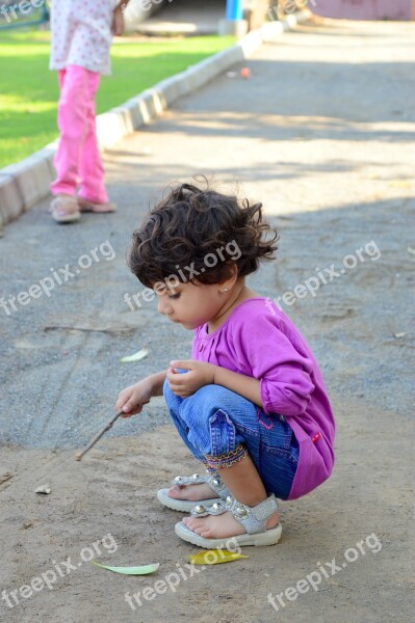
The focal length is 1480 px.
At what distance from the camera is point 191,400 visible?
3.88 m

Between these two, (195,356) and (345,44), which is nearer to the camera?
(195,356)

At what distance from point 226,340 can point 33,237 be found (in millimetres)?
4695

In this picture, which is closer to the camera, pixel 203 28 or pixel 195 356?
pixel 195 356

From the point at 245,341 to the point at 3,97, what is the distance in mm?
11258

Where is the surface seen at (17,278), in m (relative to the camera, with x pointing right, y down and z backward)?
(-0.94, -0.16, -7.31)

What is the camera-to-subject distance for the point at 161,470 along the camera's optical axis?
4625 millimetres

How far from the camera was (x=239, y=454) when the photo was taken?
3.81 meters

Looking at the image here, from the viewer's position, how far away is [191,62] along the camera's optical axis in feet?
65.3

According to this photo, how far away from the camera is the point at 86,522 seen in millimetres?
4142

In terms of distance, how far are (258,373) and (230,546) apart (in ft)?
1.79

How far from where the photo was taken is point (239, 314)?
388 cm

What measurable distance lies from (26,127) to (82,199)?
3.13 metres

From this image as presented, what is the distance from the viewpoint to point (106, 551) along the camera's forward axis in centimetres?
393

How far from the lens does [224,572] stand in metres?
3.80

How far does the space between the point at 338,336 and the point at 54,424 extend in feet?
5.50

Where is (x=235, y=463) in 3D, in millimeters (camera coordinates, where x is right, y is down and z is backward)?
(72, 392, -3819)

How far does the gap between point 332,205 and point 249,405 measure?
6.01 metres

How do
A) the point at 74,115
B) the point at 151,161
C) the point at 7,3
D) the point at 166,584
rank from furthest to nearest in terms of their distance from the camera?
1. the point at 7,3
2. the point at 151,161
3. the point at 74,115
4. the point at 166,584

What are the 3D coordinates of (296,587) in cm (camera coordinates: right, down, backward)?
(22, 69, -369)

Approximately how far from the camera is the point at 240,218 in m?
3.89

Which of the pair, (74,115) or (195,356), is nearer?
(195,356)

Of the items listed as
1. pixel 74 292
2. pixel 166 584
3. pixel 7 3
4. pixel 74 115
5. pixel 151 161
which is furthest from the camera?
pixel 7 3
